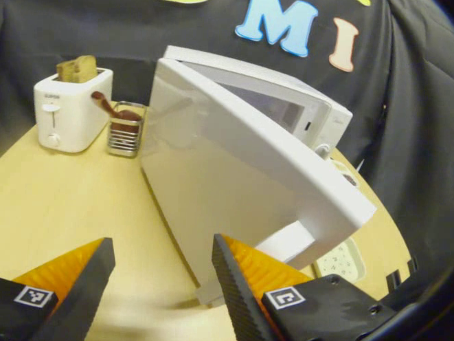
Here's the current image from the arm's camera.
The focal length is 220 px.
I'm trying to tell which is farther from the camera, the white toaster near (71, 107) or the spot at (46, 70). spot at (46, 70)
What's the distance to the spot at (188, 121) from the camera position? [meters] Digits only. 0.257
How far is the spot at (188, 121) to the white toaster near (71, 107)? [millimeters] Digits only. 272
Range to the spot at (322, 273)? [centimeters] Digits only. 36.6
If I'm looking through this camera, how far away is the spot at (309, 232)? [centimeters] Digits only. 14.1
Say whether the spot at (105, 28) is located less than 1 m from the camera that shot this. Yep
